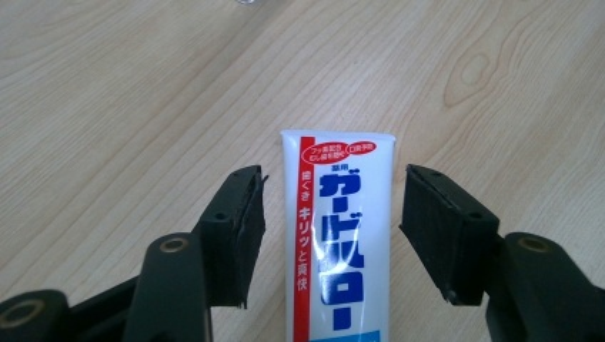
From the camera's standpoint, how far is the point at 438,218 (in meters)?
0.082

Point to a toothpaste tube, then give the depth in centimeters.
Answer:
(340,235), 13.8 centimeters

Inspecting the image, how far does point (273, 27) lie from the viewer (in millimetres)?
196

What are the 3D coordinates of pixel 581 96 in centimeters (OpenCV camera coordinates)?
(16.4, -4.4, 18.1)

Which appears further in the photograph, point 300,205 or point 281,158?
point 281,158

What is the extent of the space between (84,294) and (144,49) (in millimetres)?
144

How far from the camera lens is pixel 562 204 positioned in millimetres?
164

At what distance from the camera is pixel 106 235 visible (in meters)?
0.162

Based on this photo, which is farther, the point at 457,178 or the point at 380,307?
the point at 457,178

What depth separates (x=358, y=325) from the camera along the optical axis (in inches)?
4.89

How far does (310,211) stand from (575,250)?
138 mm

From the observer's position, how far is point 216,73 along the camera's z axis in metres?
0.188

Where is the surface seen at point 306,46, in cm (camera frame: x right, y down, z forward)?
(0.2, -7.8, 19.2)

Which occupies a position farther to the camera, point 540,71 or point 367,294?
point 540,71

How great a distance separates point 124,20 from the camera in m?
0.199

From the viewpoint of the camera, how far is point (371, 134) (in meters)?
0.167

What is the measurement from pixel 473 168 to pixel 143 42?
21.2 centimetres

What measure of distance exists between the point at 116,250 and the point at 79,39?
13.8cm
